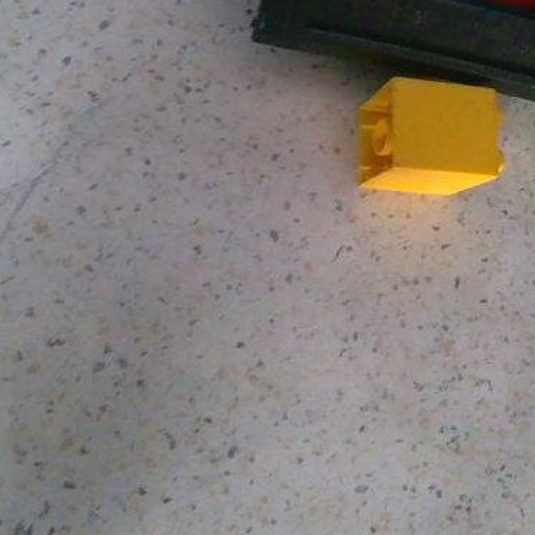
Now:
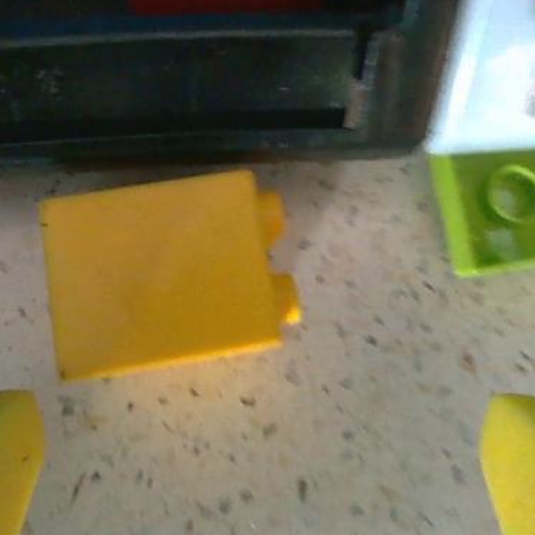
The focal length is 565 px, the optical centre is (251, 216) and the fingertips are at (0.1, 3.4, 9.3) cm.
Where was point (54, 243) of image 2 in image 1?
[401, 99]
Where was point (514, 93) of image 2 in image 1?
out of view
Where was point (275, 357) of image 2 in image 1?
[453, 207]
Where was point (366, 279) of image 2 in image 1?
[506, 178]
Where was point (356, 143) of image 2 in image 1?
out of view
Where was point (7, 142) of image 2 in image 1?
[381, 42]
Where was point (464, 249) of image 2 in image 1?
out of view
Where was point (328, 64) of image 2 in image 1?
out of view
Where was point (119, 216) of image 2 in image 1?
[432, 94]
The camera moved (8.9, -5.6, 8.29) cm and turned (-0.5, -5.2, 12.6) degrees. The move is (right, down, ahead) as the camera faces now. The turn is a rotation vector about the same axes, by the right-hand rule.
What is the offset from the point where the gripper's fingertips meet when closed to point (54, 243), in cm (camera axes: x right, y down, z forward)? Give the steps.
In image 1: (401, 99)
Lens distortion: small
With the camera's turn undone = (401, 99) rotated by (0.5, 5.2, -12.6) degrees = (426, 54)
Disparity in x = 426 - 54 = 372 px
Pixels from centre = 426 - 251 = 175 px
Depth = (focal length * move right - pixels from centre * move ahead) / disparity = (565 * 8.9 - 175 * 8.29) / 372 = (5028.5 - 1450.75) / 372 = 3577.75 / 372 = 9.6 cm
Right of the camera = (x - centre x) * depth / focal length = (54 - 251) * 9.6 / 565 = -3.3 cm
Down from the camera = (y - centre y) * depth / focal length = (243 - 216) * 9.6 / 565 = 0.5 cm
From the fingertips = (right, down, depth) - fingertips = (-3.3, 0.5, 9.6) - (0.1, 3.4, 9.3) = (-3.4, -2.9, 0.3) cm
Between the fingers? no
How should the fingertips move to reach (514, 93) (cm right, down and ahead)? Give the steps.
In image 1: out of view, so can't triangulate
Depth by eye ≈ 10.0 cm
Right of the camera = (x - centre x) * depth / focal length = (514 - 251) * 10.0 / 565 = 4.7 cm
Down from the camera = (y - centre y) * depth / focal length = (93 - 216) * 10.0 / 565 = -2.2 cm
From the fingertips = (right, down, depth) - fingertips = (4.7, -2.2, 10.0) - (0.1, 3.4, 9.3) = (4.6, -5.6, 0.7) cm
Between the fingers? no
